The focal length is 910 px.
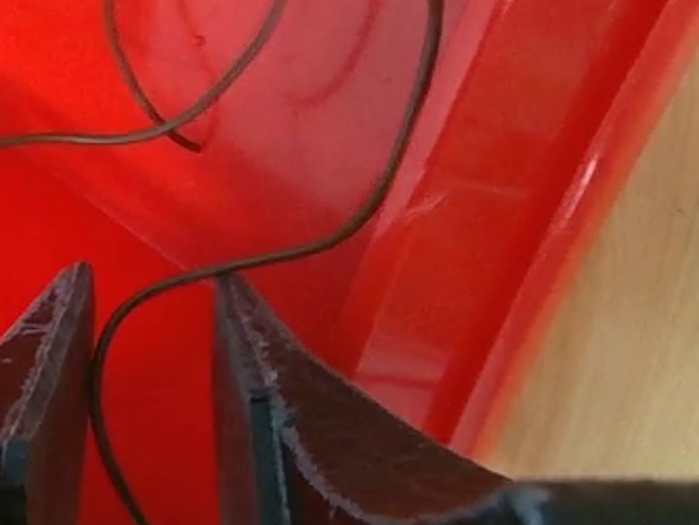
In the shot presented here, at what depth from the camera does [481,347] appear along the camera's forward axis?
0.13 meters

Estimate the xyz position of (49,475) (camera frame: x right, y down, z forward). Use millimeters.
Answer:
(-28, 20, 84)

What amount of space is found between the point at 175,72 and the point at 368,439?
0.12 meters

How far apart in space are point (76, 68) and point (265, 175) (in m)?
0.06

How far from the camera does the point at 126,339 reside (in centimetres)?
17.6

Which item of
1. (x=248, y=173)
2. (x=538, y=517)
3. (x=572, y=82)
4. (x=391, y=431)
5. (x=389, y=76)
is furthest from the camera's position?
(x=248, y=173)

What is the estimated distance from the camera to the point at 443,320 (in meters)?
0.13

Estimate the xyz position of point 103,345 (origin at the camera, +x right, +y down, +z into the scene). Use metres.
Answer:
(-0.045, 0.015, 0.163)

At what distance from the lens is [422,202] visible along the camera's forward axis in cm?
11.6

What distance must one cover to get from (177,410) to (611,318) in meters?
0.07

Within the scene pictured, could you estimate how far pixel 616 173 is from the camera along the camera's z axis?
4.64 inches

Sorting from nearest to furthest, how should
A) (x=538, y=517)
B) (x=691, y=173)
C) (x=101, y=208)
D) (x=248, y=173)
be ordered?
(x=538, y=517) < (x=691, y=173) < (x=248, y=173) < (x=101, y=208)

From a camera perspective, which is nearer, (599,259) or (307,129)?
(599,259)

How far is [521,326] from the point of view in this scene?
128mm

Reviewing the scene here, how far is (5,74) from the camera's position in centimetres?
21.8

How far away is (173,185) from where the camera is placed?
0.20 m

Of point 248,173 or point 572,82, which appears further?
point 248,173

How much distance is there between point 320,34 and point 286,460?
0.11 metres

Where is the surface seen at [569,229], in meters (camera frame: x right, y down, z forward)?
(0.026, -0.004, 0.121)

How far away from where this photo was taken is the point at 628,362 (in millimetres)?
156

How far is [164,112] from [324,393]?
0.11 meters

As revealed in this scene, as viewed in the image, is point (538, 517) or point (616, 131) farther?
point (616, 131)

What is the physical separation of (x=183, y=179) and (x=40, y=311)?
8.5 cm
